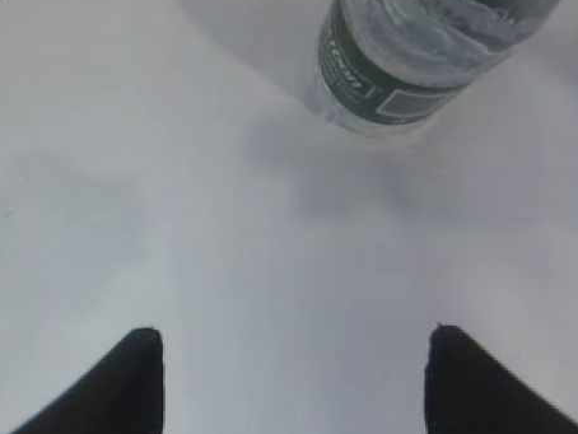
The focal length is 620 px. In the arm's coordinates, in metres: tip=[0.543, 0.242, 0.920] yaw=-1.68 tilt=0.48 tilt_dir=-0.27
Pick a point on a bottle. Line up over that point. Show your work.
Bottle: at (437, 26)
Spot straight below the gripper: (262, 319)
Gap right in the image ≈ 0.038 m
Gap up in the image ≈ 0.083 m
Image right, in the arm's axes = (cos(yaw), sin(yaw)) = (cos(-1.68), sin(-1.68)) = (-0.109, -0.994)
Image up, in the arm's axes = (-sin(yaw), cos(yaw)) = (0.994, -0.109)
Move = gap right × image right + gap up × image up = 0.038 × (-0.109, -0.994) + 0.083 × (0.994, -0.109) = (0.078, -0.047) m
Target = tip + move = (0.543, 0.242) + (0.078, -0.047) = (0.621, 0.195) m
Length of the move = √(0.078² + (-0.047)²) = 0.091 m
Lined up to begin with (within 0.02 m)? 0.091 ≥ 0.02, so no
